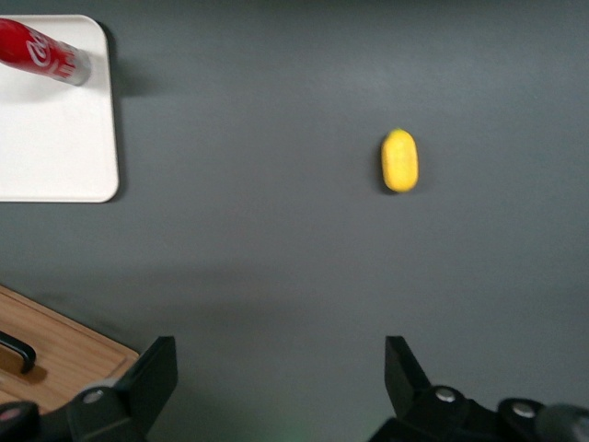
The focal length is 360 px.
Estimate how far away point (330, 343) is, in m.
0.585
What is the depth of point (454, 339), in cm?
58.0
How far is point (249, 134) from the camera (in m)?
0.534
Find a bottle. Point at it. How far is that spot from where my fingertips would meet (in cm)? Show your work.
Where the fingertips would meet: pixel (276, 343), depth ≈ 15.5 cm
Bottle: pixel (28, 50), depth ≈ 41.5 cm
Forward = object depth - fingertip depth = 41.5 - 15.5 = 26.0 cm
Right of the fingertips ≈ -31.0 cm
Down from the fingertips ≈ -25.6 cm
Straight-line distance = √(forward² + right² + down²) = √(26.0² + (-31.0)² + (-25.6)²) = 47.9 cm
